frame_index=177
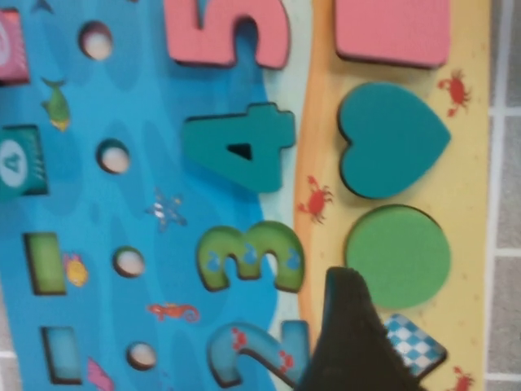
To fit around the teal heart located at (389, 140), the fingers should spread 35mm.
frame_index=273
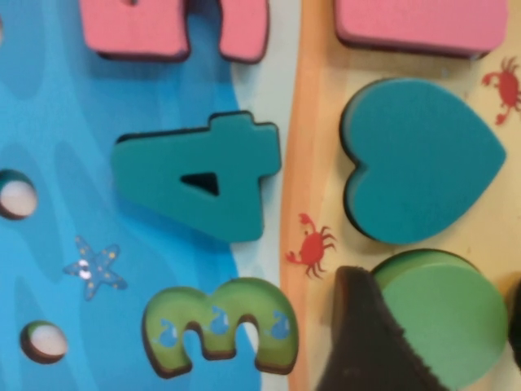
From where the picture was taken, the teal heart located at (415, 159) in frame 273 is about 111mm away.
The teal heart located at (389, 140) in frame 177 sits 161mm from the camera.
